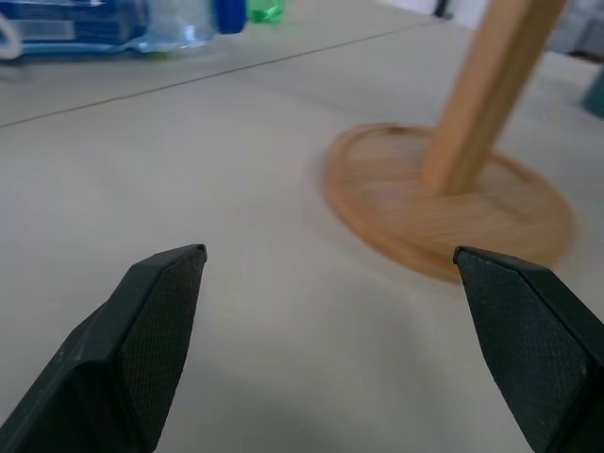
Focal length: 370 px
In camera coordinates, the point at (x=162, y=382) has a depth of 0.071 m.
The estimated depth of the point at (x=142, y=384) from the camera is 0.064 m.
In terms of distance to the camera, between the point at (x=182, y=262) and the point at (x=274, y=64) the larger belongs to the point at (x=274, y=64).
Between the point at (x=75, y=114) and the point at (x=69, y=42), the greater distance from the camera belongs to the point at (x=69, y=42).
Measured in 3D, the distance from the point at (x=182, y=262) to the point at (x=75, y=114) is 0.192 m.
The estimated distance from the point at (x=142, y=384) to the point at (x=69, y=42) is 0.292 m.
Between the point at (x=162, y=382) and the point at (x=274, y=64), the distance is 0.331 m.
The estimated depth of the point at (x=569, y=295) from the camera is 0.069 m.
